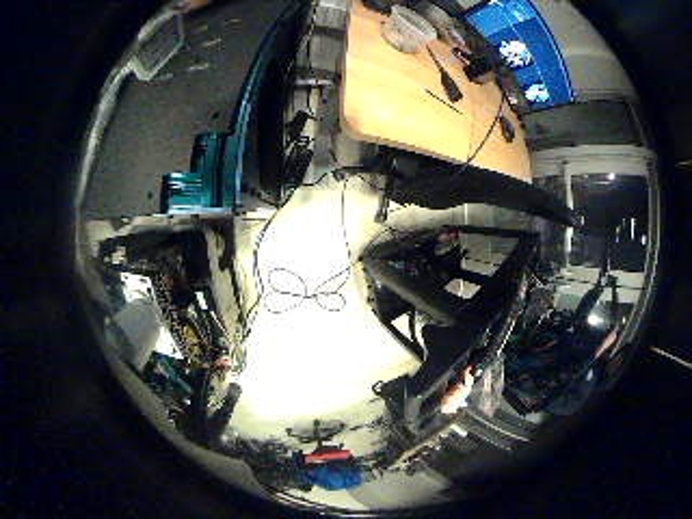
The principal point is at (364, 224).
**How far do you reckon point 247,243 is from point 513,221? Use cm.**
The estimated distance from point 513,221 to point 247,243 is 245.6 cm.

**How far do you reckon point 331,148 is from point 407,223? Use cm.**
The estimated distance from point 407,223 to point 331,148 is 88.9 cm.

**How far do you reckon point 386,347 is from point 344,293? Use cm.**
The estimated distance from point 344,293 to point 386,347 is 88.9 cm.

